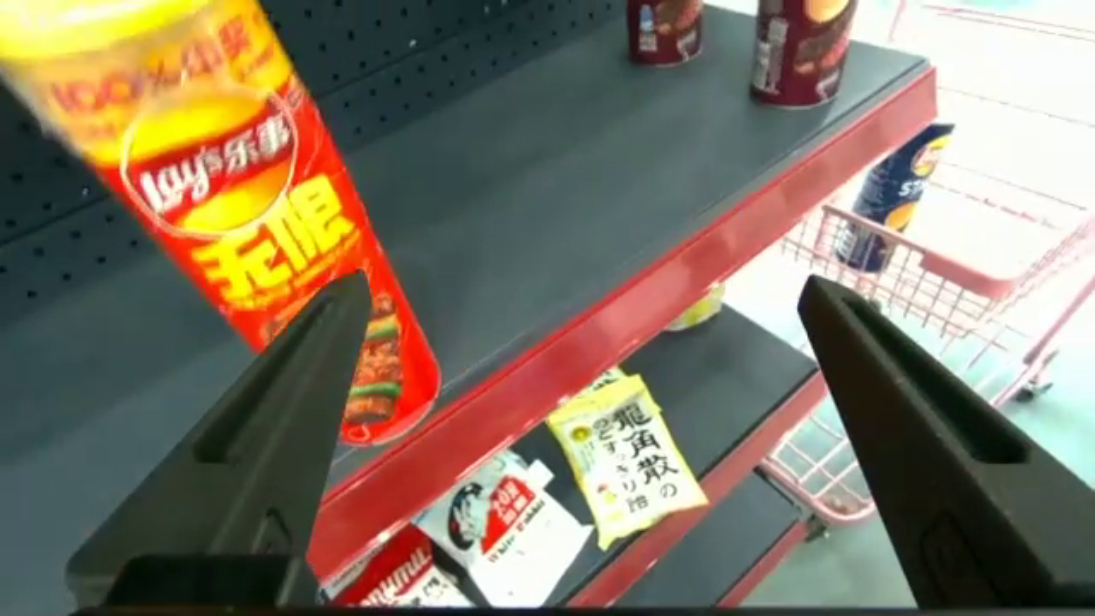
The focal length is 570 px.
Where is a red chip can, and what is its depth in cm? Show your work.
Location: (257, 223)
Opposite edges: (168, 250), (317, 109)
Apparent size = √((317 − 168)² + (250 − 109)²) = 205 px
True size ≈ 7.0 cm
Distance from the camera = focal length × true size / apparent size = 570 × 7.0 / 205 = 19.5 cm
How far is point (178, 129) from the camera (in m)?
0.164
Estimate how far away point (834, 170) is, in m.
0.401
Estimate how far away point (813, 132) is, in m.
0.393
